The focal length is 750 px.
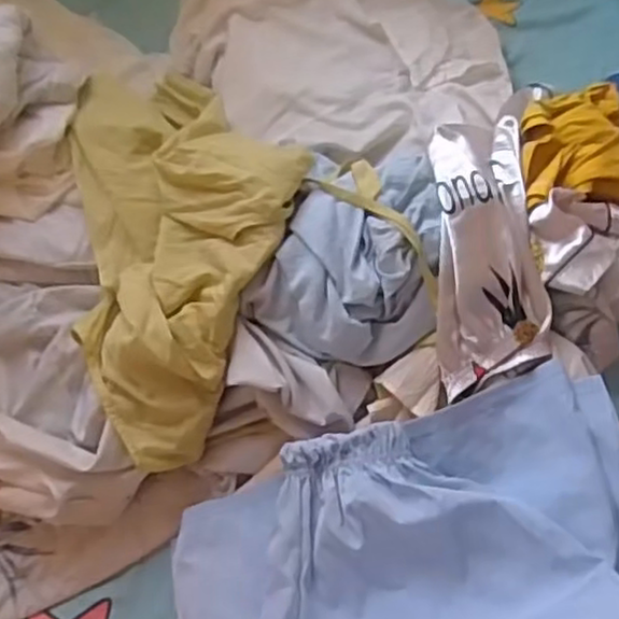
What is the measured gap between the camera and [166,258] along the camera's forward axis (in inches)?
32.11

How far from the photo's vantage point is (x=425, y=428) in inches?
28.88

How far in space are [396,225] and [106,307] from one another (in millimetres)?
313

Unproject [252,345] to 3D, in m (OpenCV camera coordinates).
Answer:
(-0.051, 0.040, 0.777)

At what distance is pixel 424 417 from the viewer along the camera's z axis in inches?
29.01

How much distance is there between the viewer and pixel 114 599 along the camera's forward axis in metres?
0.809

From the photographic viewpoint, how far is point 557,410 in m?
0.697

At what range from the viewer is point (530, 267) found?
73.6cm

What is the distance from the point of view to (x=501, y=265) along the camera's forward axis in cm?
72.9

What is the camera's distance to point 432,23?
952 millimetres

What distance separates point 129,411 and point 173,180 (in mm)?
244

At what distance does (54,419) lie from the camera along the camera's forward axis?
0.854m

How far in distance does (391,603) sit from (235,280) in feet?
1.141

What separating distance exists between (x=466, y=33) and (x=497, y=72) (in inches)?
2.98

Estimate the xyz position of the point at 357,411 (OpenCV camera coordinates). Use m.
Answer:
(0.056, 0.110, 0.780)

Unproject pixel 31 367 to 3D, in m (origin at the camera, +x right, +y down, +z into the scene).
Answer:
(-0.289, 0.069, 0.869)

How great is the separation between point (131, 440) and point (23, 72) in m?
0.425
